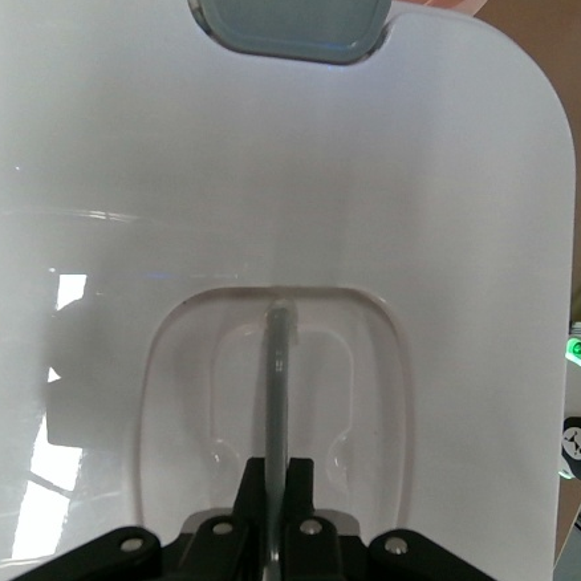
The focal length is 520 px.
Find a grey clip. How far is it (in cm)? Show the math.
Pixel: (316, 16)
Edge pixels: (203, 17), (385, 17)
Span in pixels = 385 − 203 = 182 px
True span ≈ 6.0 cm
Distance from the camera = focal length × true span / span in pixels = 520 × 6.0 / 182 = 17.1 cm
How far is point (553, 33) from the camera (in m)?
0.534
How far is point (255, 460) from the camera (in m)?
0.157
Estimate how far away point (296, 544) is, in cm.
11.0
